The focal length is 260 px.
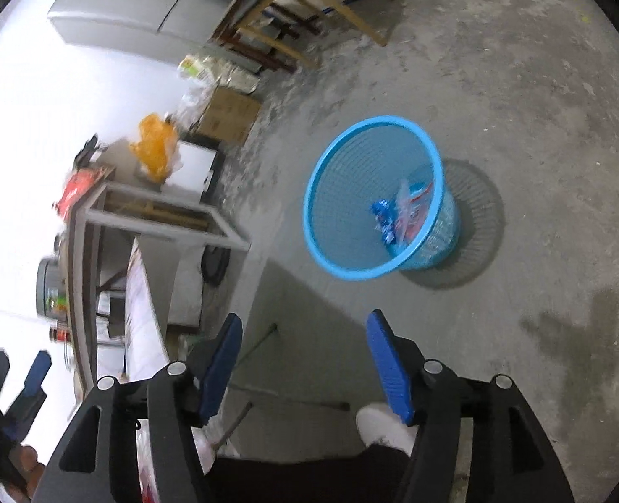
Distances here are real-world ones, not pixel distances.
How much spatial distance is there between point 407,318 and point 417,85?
1.899ft

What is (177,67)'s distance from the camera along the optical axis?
1472mm

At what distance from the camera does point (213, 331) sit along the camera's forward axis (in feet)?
4.094

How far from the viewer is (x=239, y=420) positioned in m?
0.856

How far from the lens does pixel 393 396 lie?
0.234 feet

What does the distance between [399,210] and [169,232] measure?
772 mm

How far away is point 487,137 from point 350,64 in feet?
1.989

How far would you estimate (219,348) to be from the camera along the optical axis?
0.084 metres

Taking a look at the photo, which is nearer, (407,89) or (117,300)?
(407,89)

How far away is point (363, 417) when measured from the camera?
1.517ft

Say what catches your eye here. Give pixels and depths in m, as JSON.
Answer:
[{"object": "white shoe", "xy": [384, 428], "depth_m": 0.410}]

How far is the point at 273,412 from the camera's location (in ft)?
2.483

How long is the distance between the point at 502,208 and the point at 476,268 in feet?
0.404

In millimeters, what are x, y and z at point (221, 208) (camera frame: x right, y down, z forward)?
(-498, -247, 1389)

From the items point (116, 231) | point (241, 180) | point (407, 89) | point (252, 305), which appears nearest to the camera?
point (407, 89)

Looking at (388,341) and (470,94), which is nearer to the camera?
(388,341)

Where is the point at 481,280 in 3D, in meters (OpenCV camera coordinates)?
(0.307, 0.051, 0.386)

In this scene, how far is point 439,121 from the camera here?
1.578 ft
